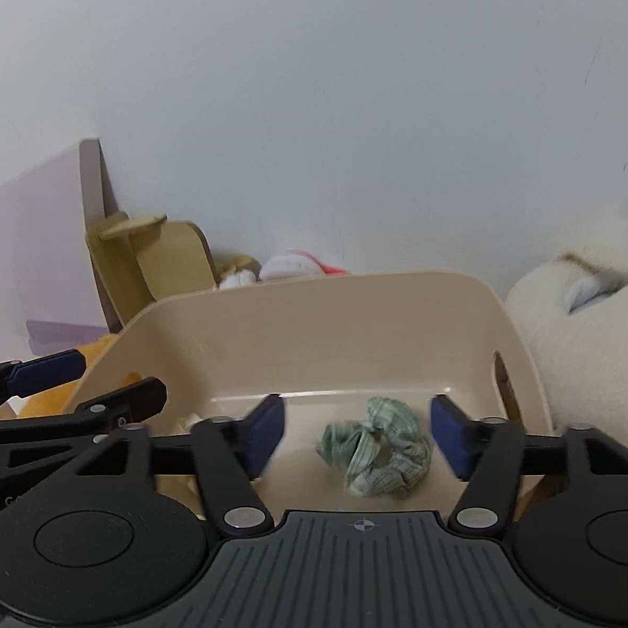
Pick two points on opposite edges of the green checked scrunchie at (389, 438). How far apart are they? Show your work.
Physical size ≈ 6.4 cm
Edges: (344, 474), (419, 428)
Size in the image = sqrt((419 - 344)^2 + (474 - 428)^2) = 88 px
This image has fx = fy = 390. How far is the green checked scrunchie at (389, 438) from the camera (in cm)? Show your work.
Depth = focal length * physical size / size in the image = 390 * 6.4 / 88 = 28.4 cm
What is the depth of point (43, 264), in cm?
52.7
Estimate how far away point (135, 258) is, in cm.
52.3
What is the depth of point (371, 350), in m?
0.338
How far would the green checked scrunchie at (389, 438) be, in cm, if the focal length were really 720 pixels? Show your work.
Depth = focal length * physical size / size in the image = 720 * 6.4 / 88 = 52.4 cm
